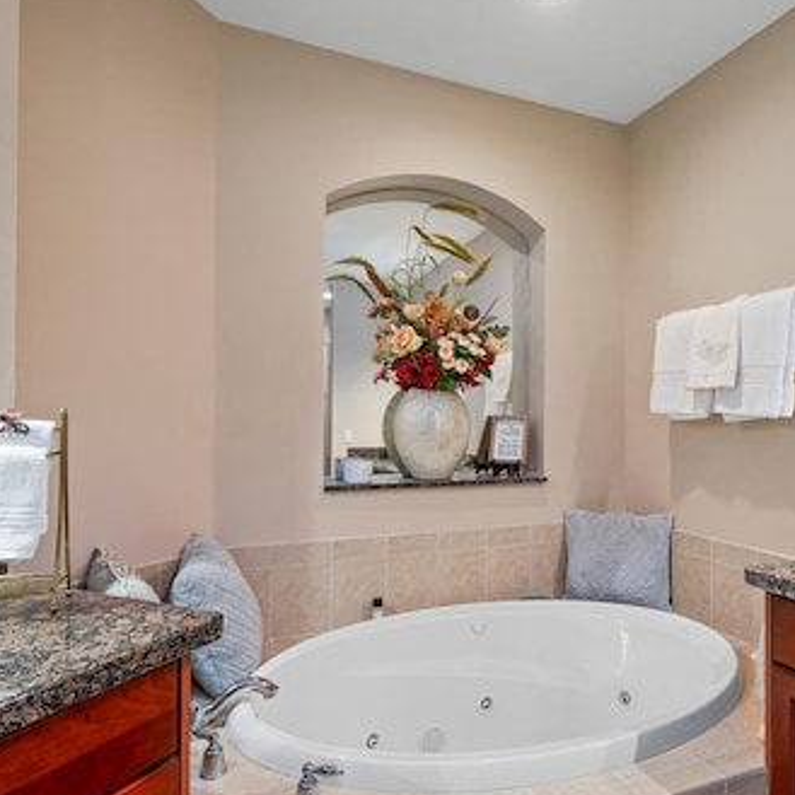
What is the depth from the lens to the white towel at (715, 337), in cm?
220.3
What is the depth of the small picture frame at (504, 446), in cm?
269.5
